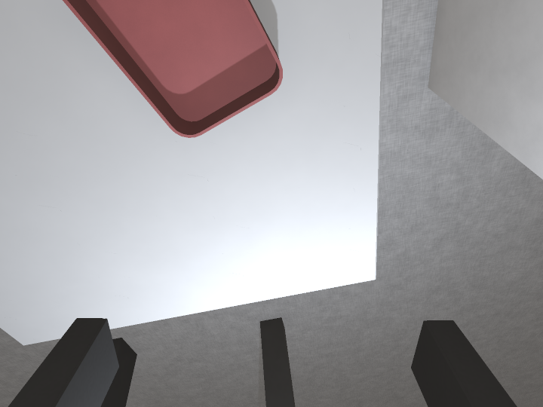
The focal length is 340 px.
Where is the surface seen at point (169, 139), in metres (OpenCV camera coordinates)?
(-0.098, -0.062, 0.325)

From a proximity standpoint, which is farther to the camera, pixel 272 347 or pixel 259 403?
pixel 259 403

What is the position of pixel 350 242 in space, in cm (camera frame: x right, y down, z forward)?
(10.2, 5.1, 44.0)

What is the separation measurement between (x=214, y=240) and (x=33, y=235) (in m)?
0.203

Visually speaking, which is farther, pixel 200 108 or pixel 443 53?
pixel 443 53

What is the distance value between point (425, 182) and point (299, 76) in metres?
1.017

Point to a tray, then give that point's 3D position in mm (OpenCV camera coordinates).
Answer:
(187, 56), at (-69, -121, 277)

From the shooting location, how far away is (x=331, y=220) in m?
0.412

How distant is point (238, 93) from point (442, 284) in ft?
5.201

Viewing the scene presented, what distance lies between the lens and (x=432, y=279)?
1.537 metres

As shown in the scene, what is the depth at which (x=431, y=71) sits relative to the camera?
0.923m

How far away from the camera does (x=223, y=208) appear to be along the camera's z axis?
38.5 centimetres

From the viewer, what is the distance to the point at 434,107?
99.9 cm

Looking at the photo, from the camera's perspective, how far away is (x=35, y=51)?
10.53 inches

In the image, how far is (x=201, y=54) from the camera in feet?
0.910

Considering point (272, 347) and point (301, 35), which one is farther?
point (272, 347)

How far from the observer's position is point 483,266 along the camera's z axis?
151.1 cm

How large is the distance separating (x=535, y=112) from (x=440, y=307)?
1.349m
